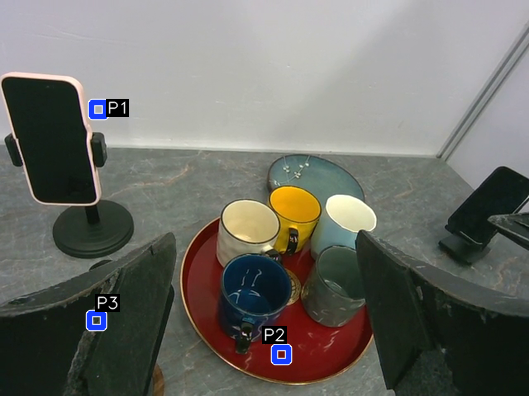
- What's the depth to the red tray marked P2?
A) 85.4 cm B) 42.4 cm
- B) 42.4 cm
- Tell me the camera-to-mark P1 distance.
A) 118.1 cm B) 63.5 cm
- B) 63.5 cm
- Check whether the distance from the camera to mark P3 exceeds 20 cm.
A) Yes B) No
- B) No
